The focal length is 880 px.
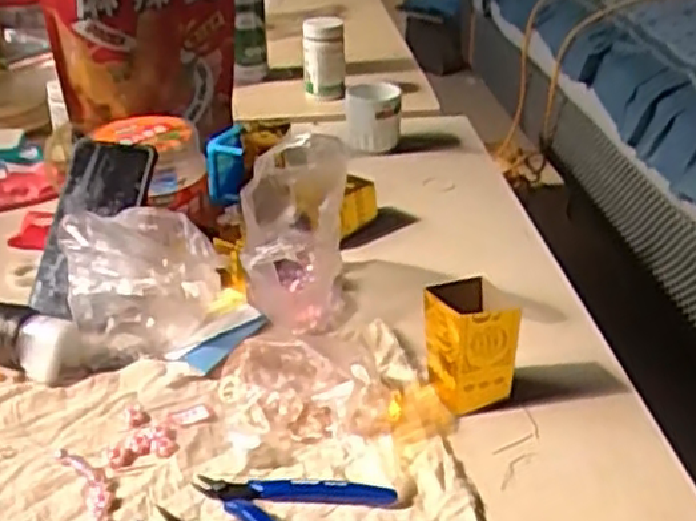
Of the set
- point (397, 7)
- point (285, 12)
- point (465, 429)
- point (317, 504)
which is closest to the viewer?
point (317, 504)

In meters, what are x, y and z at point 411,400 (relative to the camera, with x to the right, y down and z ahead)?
(0.045, 0.100, 0.629)

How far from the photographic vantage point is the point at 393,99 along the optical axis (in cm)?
101.2

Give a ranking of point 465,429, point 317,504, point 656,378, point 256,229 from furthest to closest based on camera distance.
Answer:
1. point 656,378
2. point 256,229
3. point 465,429
4. point 317,504

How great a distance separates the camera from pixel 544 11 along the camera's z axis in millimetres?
2063

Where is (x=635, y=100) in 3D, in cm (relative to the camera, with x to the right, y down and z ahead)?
(50.4, -28.1, 154.9)

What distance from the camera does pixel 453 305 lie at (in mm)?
602

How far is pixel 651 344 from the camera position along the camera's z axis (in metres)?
1.751

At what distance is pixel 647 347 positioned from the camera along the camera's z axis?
1765 mm

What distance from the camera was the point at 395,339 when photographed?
0.683m

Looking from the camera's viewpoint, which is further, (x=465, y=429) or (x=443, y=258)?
(x=443, y=258)

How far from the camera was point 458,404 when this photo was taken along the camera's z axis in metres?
0.623

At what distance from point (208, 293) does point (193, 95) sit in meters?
0.378

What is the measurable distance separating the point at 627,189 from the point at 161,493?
4.353ft

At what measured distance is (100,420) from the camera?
60.9 cm

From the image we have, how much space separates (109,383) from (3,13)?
69.8 cm

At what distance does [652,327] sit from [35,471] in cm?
145.1

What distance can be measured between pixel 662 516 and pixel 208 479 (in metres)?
0.282

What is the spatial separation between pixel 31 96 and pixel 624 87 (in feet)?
3.440

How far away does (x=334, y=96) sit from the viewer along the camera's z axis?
117.9 cm

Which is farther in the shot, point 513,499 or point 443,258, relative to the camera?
point 443,258

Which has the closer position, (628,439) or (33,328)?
(628,439)

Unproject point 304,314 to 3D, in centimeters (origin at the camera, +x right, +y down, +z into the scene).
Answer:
(-3.5, 4.3, 71.4)
